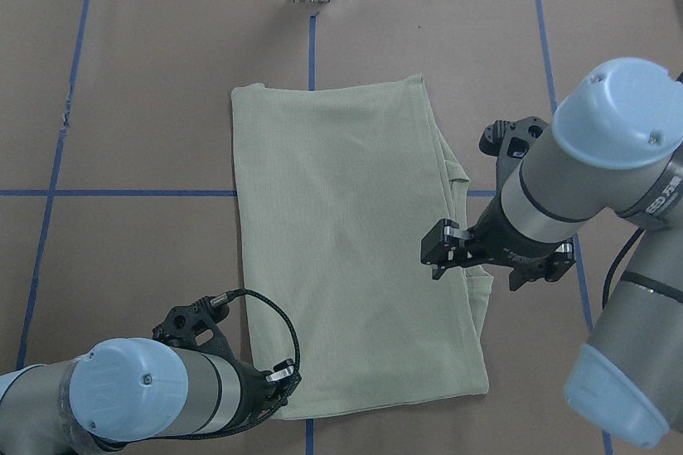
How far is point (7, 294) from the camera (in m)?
0.831
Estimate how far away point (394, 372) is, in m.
0.786
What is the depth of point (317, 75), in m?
0.980
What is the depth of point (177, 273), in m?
0.853
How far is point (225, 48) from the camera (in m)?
0.991
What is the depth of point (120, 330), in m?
0.820
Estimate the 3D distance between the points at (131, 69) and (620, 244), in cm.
83.5
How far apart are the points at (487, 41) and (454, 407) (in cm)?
63.2
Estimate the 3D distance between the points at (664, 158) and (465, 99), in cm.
61.4
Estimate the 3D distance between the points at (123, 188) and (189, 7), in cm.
36.8
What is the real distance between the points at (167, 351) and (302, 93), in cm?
60.0
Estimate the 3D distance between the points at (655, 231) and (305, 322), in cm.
48.8
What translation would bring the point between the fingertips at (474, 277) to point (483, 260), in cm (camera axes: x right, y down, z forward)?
-1.3, -1.9, -8.6
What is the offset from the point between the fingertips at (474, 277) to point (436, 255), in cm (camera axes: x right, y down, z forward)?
-5.8, -2.4, -6.9
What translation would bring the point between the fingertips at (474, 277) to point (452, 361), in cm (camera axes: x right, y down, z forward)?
-0.2, 11.8, 11.3
